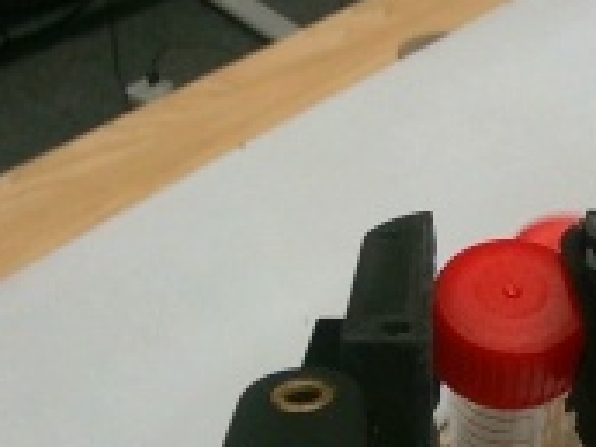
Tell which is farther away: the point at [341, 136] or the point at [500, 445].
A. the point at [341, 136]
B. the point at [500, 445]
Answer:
A
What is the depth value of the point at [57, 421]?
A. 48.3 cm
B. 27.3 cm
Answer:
B
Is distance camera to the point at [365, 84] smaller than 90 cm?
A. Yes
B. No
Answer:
A
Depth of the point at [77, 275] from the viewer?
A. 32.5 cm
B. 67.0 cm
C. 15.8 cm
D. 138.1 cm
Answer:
A
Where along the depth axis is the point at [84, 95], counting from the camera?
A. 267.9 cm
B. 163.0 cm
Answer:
B
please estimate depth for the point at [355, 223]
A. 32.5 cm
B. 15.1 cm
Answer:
A
